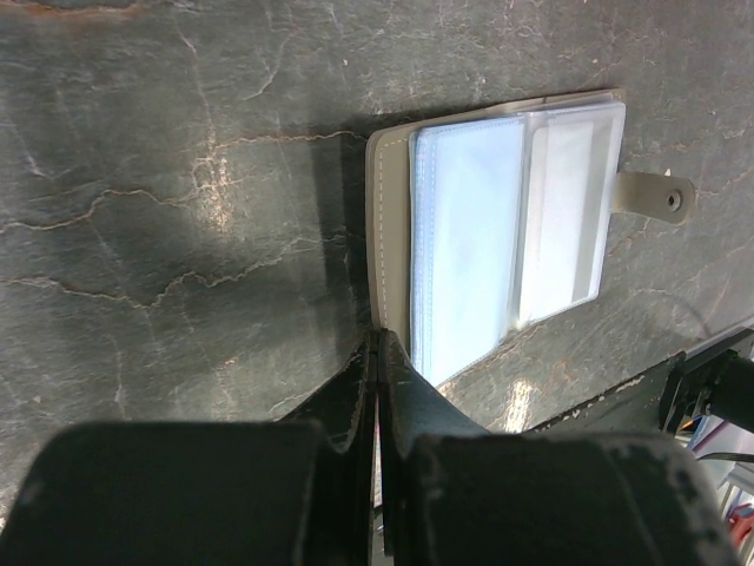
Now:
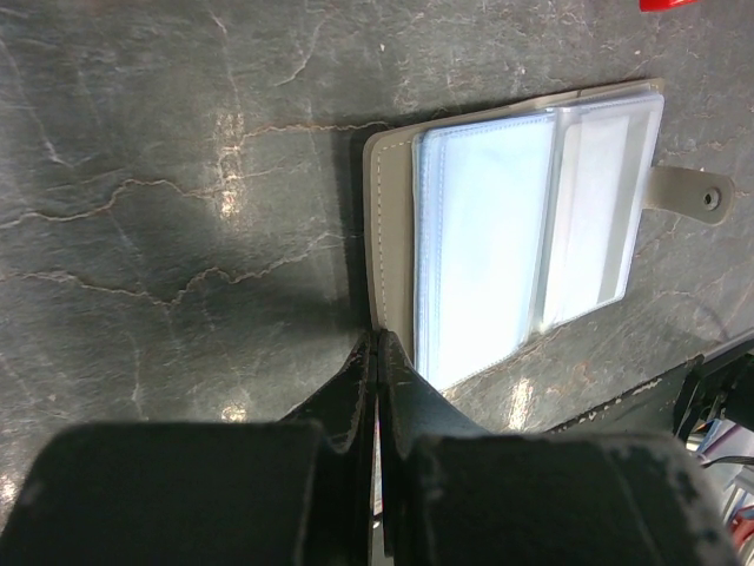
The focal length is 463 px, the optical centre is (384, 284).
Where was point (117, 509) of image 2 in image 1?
on the gripper
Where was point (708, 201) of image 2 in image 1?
[671, 202]
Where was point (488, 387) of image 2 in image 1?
[468, 385]
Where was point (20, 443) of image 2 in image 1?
[7, 444]
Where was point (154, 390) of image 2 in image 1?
[137, 391]
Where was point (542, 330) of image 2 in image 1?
[519, 328]
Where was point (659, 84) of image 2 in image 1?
[621, 93]
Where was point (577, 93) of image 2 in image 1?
[543, 100]
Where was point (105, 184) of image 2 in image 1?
[84, 194]
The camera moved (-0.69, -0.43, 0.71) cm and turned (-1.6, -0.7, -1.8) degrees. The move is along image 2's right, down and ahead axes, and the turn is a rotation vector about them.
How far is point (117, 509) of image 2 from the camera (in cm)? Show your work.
In image 1: it moves with the camera, so can't triangulate
Depth ≈ 3.0 cm
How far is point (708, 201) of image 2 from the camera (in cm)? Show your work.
In image 1: (671, 202)
Lens distortion: small
Corrected for the turn = (671, 202) rotated by (1.6, 0.7, 1.8) degrees = (683, 197)
Shift in x = 683 - 708 = -25 px
Pixels from centre = 683 - 384 = 299 px
Depth = (focal length * move right - pixels from centre * move ahead) / shift = (463 * (-0.69) - 299 * 0.71) / (-25) = (-319.47 - 212.29) / (-25) = -531.76 / (-25) = 21.3 cm
